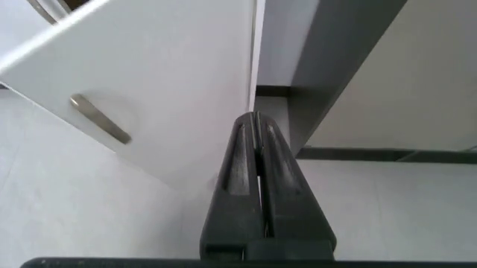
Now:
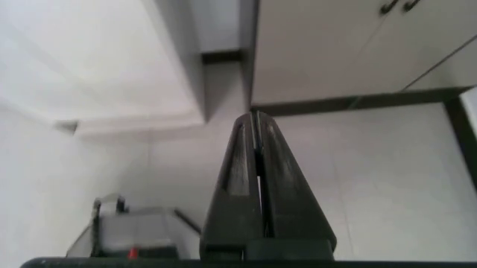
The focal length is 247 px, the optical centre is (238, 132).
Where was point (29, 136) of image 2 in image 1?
[101, 171]
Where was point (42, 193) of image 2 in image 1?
[101, 231]
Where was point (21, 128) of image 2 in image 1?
[96, 162]
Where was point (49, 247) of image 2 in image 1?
out of view
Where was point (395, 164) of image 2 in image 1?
out of view
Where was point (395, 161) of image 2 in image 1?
out of view
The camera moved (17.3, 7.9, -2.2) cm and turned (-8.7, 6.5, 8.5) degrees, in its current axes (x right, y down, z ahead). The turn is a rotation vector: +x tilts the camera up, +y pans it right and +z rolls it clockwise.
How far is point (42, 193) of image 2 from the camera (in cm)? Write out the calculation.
Match in image 1: (101, 231)
Lens distortion: small
With the camera's turn undone = (101, 231) rotated by (8.7, -6.5, -8.5) degrees = (85, 216)
Disparity in x = 85 − 42 = 43 px
Pixels from centre = 85 − 238 = -153 px
Depth = (focal length × move right − pixels from centre × move ahead) ÷ disparity = (247 × 17.3 − (-153) × (-2.2)) ÷ 43 = (4273.1 − 336.6) ÷ 43 = 3936.5 ÷ 43 = 91.5 cm
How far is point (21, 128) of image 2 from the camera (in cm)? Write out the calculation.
Match in image 1: (96, 162)
Lens distortion: small
With the camera's turn undone = (96, 162) rotated by (8.7, -6.5, -8.5) degrees = (62, 149)
Disparity in x = 62 − 21 = 41 px
Pixels from centre = 62 − 238 = -176 px
Depth = (focal length × move right − pixels from centre × move ahead) ÷ disparity = (247 × 17.3 − (-176) × (-2.2)) ÷ 41 = (4273.1 − 387.2) ÷ 41 = 3885.9 ÷ 41 = 94.8 cm
